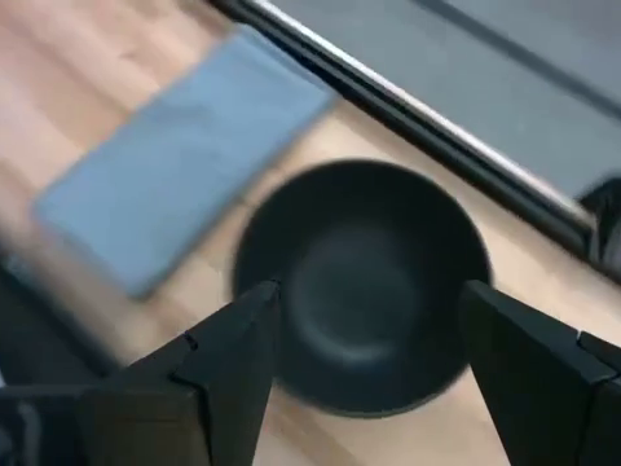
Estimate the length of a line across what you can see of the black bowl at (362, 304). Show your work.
Actual size ≈ 14.7 cm
Edges: (307, 171), (426, 400)
Size in the image = √((426 − 307)² + (400 − 171)²) = 258 px
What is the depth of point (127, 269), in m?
0.29
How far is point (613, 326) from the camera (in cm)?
31.2
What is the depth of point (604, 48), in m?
1.66
